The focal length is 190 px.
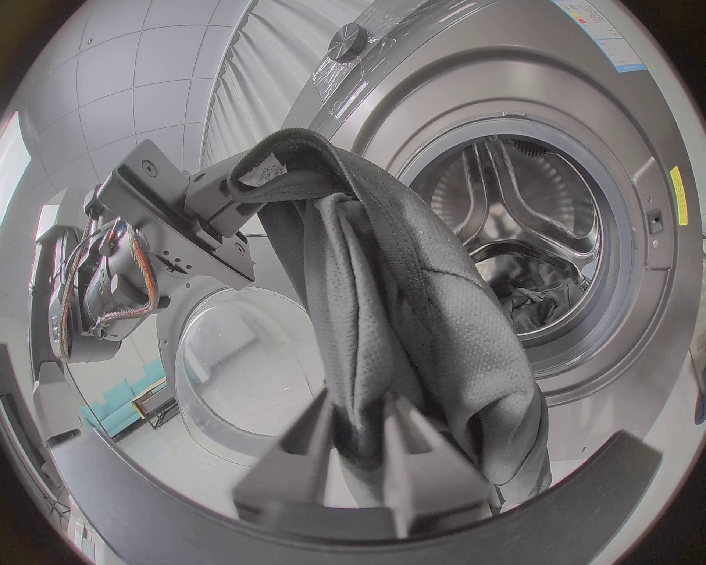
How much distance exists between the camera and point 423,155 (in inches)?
6.89

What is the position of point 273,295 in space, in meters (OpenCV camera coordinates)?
(-0.123, 0.021, 0.280)

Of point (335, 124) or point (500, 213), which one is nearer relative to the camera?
point (335, 124)

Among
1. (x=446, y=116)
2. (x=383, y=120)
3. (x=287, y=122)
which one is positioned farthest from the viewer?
(x=287, y=122)

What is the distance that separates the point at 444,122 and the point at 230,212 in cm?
21.5

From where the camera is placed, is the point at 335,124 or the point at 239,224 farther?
the point at 335,124

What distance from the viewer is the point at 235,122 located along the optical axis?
1171mm

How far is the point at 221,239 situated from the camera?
0.315 feet

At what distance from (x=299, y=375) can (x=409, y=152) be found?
0.364m

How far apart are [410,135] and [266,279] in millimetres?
273

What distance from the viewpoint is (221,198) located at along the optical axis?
0.263ft

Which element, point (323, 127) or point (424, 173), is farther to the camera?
point (323, 127)

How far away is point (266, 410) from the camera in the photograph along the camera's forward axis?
296 mm

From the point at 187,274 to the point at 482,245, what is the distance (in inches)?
20.93

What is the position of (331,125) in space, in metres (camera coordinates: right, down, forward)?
(-0.030, -0.216, 0.216)

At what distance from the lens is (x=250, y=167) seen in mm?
68

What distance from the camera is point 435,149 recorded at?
164 millimetres

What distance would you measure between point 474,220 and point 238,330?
21.35 inches

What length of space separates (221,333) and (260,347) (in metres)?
0.071

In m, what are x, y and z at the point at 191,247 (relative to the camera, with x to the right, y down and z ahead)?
(-0.084, -0.018, 0.079)

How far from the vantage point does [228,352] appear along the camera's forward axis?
277 millimetres

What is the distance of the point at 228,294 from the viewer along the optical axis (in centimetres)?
27.1

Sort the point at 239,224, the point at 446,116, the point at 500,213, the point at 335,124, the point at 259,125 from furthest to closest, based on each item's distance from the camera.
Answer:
the point at 259,125 → the point at 500,213 → the point at 335,124 → the point at 446,116 → the point at 239,224
